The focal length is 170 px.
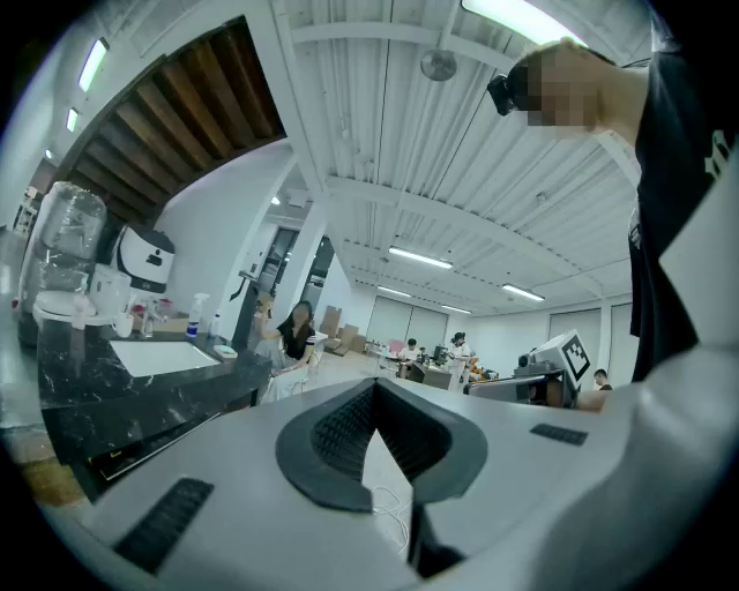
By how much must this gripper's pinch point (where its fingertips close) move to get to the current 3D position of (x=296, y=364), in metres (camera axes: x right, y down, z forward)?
(-0.749, 0.639, 1.466)

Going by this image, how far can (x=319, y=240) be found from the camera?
2.376 metres

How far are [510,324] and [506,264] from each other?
2.768 meters

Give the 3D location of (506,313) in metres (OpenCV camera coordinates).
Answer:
(4.305, 0.615, 4.744)

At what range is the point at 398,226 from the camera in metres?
2.842

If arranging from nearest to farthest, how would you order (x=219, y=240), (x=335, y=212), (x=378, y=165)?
(x=219, y=240) → (x=378, y=165) → (x=335, y=212)

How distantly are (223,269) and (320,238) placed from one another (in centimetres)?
144.2

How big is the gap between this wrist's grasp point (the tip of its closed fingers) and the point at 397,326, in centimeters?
559.5

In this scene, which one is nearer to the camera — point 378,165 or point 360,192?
point 378,165

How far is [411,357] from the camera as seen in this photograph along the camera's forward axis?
412.9 cm

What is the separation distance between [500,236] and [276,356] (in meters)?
3.084

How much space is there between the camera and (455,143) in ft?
3.909

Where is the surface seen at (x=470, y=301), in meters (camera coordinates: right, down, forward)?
(3.059, 0.237, 4.959)

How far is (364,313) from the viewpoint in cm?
561.2

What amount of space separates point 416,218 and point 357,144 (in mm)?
1371

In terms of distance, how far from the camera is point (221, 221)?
1.301 meters

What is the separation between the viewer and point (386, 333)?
5.501 m

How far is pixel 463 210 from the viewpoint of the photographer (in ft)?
6.549

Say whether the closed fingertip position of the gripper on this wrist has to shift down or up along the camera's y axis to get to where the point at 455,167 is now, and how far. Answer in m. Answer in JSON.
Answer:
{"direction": "up", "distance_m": 1.352}

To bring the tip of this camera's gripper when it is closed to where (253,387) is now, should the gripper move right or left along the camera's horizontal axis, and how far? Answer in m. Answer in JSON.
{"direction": "left", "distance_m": 0.622}

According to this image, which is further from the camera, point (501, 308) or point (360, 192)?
point (501, 308)

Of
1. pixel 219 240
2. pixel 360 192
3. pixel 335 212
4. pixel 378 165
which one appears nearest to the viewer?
pixel 219 240

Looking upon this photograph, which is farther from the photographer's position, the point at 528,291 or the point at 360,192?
the point at 528,291

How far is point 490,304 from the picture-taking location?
16.021 feet

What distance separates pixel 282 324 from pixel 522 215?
3116mm

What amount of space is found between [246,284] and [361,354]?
14.644 feet

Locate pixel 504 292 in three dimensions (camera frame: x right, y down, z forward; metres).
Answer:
(3.342, -0.040, 3.782)
